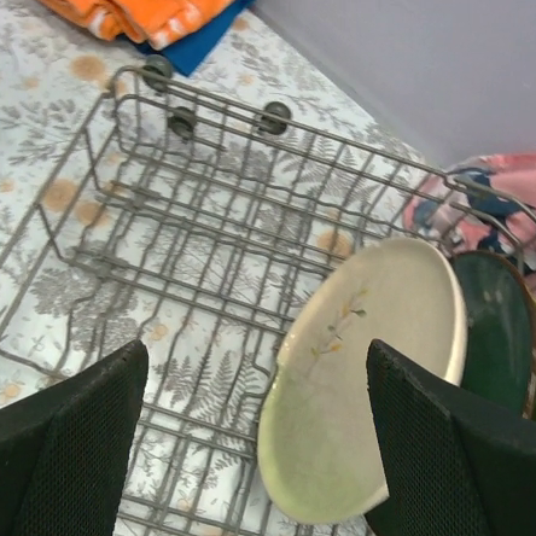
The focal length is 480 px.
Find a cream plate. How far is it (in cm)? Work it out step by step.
Pixel: (395, 295)
Edges: (279, 507), (439, 254)
Size in pixels = sqrt((439 - 279)^2 + (507 - 254)^2) = 299 px
Actual size ≈ 19.9 cm
Distance = focal length * actual size / size in pixels = 480 * 19.9 / 299 = 31.9 cm
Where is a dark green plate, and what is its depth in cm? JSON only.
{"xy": [502, 368], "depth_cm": 25.5}
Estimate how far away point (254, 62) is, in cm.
60.3
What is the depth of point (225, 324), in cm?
44.4
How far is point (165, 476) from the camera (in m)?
0.379
